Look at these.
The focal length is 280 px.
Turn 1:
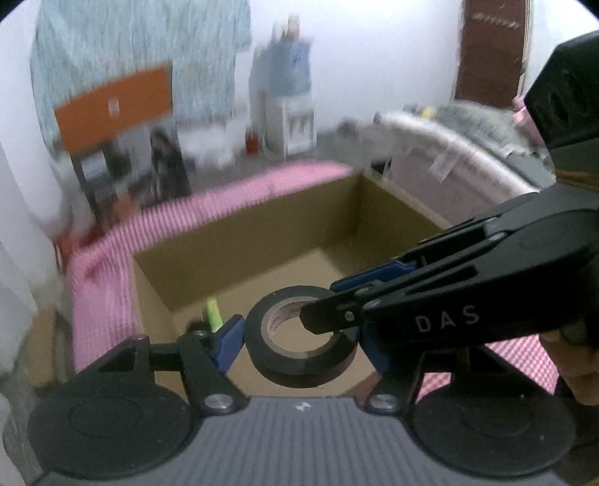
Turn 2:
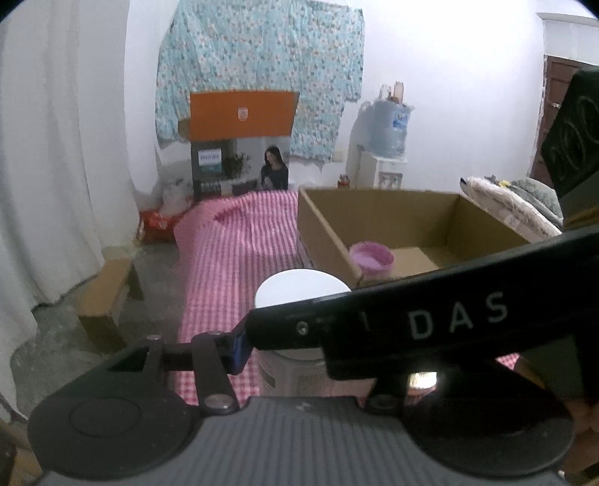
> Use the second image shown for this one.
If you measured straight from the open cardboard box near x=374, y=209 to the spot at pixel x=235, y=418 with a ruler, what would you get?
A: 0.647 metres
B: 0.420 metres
B
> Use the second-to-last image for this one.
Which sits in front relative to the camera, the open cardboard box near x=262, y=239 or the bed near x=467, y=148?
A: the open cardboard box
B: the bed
A
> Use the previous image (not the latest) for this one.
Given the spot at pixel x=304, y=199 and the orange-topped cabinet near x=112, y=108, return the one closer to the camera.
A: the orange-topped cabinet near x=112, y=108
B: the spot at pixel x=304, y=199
B
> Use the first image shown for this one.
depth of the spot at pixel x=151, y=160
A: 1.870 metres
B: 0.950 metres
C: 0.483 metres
B
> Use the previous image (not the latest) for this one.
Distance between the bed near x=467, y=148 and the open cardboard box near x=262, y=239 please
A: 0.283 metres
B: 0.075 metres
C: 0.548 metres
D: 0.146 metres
C
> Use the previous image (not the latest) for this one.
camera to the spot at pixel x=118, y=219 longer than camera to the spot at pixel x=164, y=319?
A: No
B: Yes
B
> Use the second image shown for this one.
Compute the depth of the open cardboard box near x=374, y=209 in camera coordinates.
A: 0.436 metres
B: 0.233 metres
A
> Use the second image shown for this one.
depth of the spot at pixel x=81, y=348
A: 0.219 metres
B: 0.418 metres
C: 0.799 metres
C
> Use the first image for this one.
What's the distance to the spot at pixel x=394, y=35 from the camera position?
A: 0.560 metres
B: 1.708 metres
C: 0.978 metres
B
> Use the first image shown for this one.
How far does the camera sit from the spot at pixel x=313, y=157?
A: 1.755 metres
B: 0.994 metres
A
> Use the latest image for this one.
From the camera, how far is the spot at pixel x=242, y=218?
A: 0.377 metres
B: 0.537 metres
B
